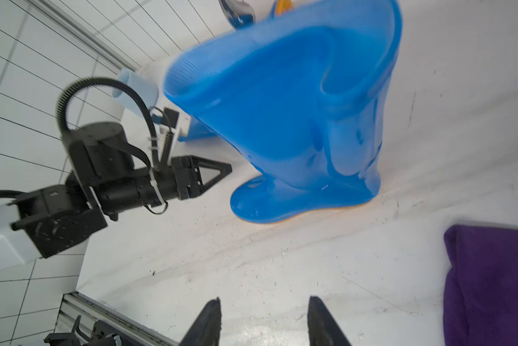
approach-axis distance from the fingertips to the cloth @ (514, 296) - 94 millimeters
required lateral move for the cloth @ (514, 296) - Right
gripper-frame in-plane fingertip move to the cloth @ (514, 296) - 261 millimeters to the right and 109 millimeters down
